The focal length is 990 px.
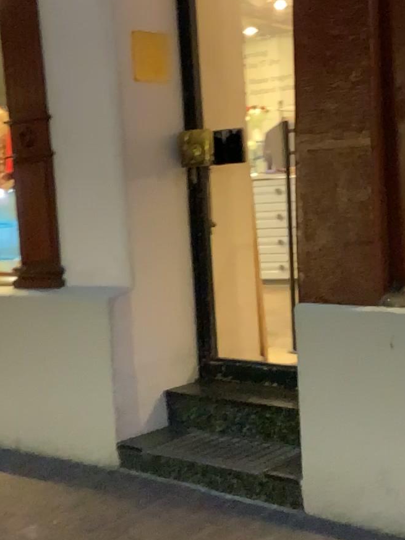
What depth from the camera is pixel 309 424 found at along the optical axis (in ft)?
10.2

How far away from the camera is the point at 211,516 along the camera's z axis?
328cm

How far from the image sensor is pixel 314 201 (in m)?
3.09

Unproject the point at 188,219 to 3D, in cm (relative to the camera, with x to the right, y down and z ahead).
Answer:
(-6, -22, 433)

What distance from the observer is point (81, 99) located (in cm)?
402

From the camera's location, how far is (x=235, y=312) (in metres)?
4.43

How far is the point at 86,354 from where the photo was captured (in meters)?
3.97

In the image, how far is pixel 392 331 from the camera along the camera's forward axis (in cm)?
299

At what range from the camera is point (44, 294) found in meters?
4.18

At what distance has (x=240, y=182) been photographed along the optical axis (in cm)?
432
